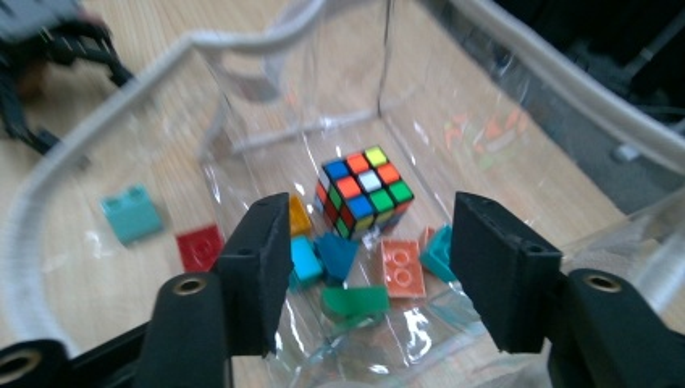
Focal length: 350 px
Operator: Give the 3D distance separating point (483, 105) and point (123, 306).
Robot: 42.5 cm.
Operator: Give the 3D distance separating point (627, 81) and point (136, 175).
Robot: 206.0 cm.
Operator: Give the 3D distance separating point (503, 328) and point (398, 333).
Robot: 21.3 cm.
Operator: How far away does point (398, 333) sit from the point where this was shot?
Robot: 27.3 cm.
Operator: Is point (542, 63) farther from the camera than point (503, 328), or is it the other way around?
Robot: Point (542, 63).
Operator: Is it point (483, 105) or point (627, 81) that's farther from the camera?
Robot: Point (627, 81).
